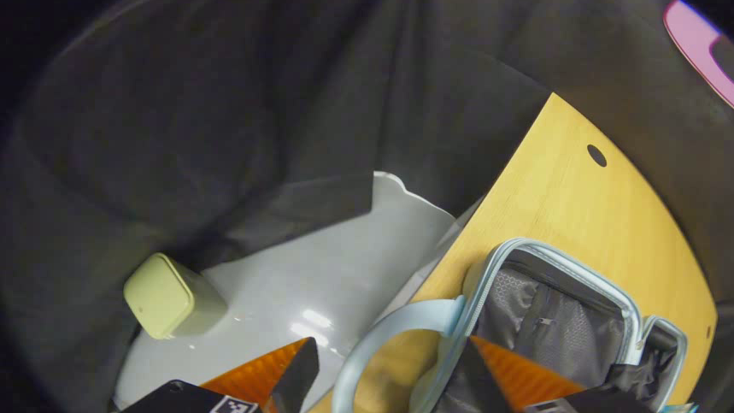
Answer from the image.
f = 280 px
(1) Is the spot located at 310,280 in front of the wooden table located at 575,203, as seen from the camera?
Solution: nope
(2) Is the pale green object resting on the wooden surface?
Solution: No, it is resting on the light grey surface.
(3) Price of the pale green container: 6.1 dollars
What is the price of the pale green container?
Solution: The pale green container costs 6.1 dollars.
(4) Find the distance between the light-blue suitcase located at 498,332 and the pale green box located at 169,306. Answer in centimeters. Just the number.
Solution: 72.3
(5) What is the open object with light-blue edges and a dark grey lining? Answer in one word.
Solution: Bag
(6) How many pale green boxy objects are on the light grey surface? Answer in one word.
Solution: One
